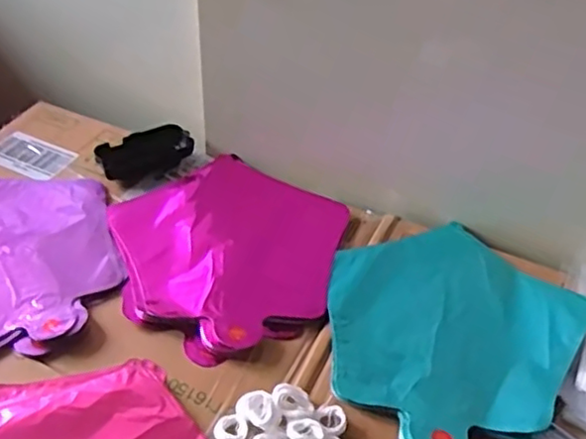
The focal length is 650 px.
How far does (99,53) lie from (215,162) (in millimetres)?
714

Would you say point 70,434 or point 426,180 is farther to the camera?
point 426,180

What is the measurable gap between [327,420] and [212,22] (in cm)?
41.0

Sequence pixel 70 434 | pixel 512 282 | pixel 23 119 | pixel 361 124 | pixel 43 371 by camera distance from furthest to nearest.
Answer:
pixel 23 119, pixel 361 124, pixel 512 282, pixel 43 371, pixel 70 434

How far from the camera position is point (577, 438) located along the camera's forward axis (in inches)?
20.16

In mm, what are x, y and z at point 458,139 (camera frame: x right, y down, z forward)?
(168, -80, 695)

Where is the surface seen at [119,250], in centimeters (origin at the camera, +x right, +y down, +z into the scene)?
(-17.5, 3.2, 63.6)

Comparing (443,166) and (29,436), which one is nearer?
(29,436)

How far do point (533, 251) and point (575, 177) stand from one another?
0.09m

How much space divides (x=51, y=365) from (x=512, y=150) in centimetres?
49.9

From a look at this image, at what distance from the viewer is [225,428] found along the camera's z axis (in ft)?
1.62

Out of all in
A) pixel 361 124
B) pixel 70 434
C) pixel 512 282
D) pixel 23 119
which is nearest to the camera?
pixel 70 434

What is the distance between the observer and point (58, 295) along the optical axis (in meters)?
0.57

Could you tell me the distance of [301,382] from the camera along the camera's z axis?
1.785 feet

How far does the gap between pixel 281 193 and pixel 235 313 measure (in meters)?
0.20

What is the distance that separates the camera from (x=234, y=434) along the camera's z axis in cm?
49.3

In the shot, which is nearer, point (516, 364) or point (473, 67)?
point (516, 364)

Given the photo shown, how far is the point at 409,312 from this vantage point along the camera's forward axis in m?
0.60

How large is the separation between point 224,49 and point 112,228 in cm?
22.2

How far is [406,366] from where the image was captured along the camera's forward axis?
54.8 cm

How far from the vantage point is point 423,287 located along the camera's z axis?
2.043ft

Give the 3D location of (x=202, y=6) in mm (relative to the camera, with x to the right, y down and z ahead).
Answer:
(-93, -214, 663)

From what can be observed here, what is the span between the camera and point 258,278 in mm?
614
